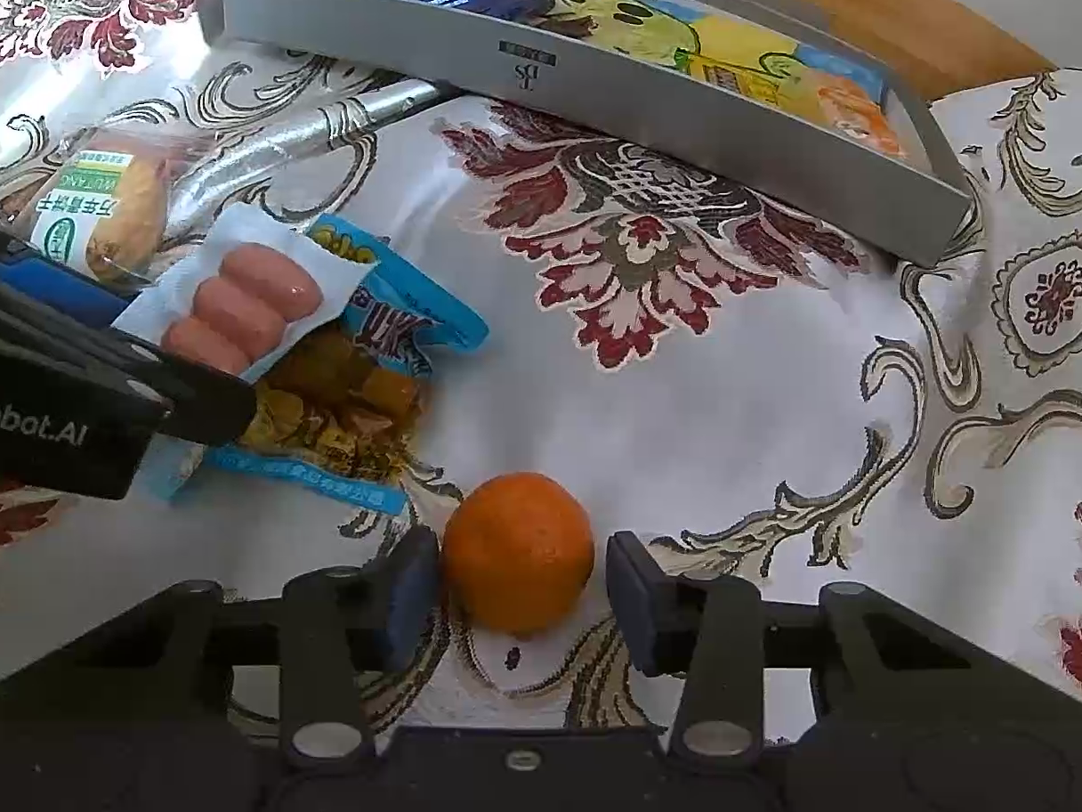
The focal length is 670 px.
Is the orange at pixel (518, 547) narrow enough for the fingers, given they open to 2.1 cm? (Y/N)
N
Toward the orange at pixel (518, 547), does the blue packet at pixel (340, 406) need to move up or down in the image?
Down
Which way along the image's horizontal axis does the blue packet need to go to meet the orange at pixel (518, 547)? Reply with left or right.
Right
